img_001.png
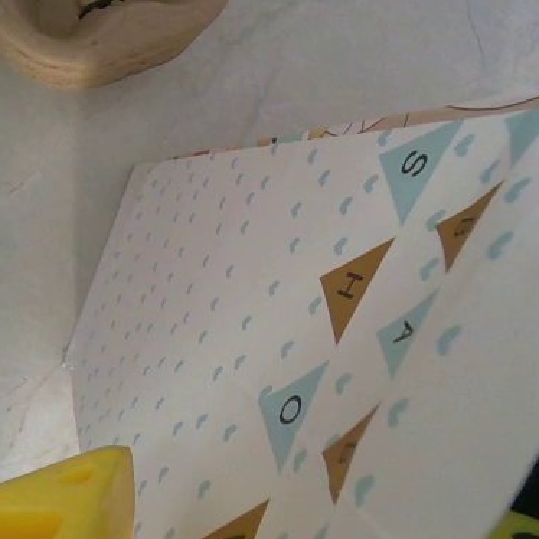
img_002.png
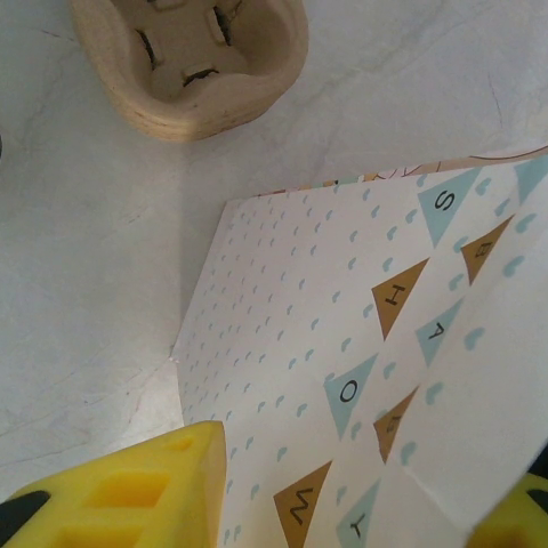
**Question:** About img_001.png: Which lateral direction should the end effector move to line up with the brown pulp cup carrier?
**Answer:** left

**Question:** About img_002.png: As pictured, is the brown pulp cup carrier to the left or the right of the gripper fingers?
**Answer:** left

